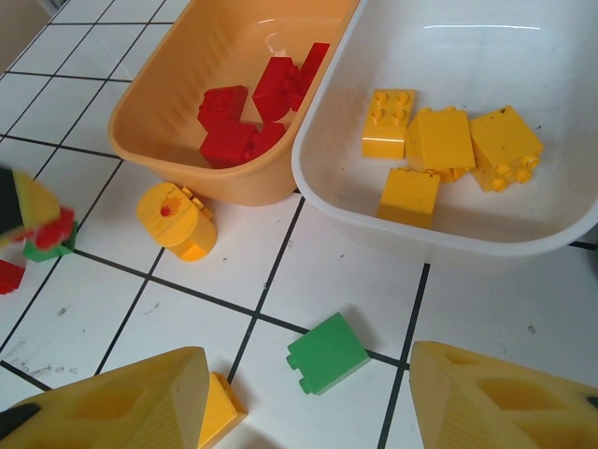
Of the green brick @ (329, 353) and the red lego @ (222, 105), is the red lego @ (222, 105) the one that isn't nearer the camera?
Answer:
yes
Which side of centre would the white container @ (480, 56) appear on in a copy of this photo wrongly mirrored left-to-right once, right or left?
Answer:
left
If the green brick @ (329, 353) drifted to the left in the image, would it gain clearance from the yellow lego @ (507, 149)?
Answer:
yes
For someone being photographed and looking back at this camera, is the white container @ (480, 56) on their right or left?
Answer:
left
